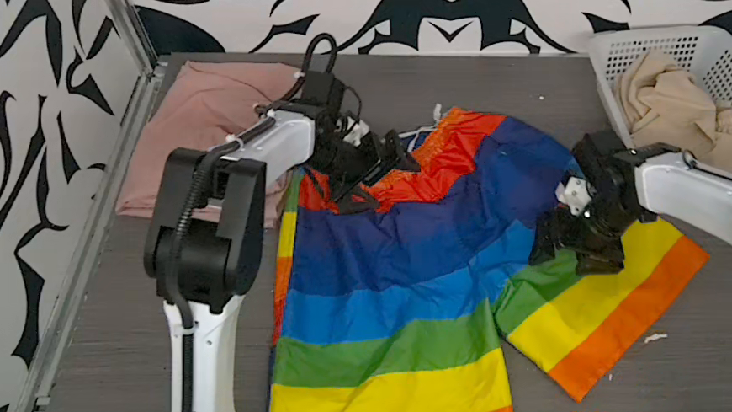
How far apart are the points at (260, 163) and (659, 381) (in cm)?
61.8
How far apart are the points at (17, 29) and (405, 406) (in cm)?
74.5
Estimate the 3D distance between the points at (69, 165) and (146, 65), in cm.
30.0
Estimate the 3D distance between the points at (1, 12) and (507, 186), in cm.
77.3
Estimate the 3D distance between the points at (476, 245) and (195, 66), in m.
0.627
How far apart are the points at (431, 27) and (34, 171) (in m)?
0.711
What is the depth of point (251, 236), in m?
0.605
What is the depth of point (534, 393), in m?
0.855
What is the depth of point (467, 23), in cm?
123.5
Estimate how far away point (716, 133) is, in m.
1.037
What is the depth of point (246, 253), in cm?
59.5
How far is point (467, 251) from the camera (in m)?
0.955
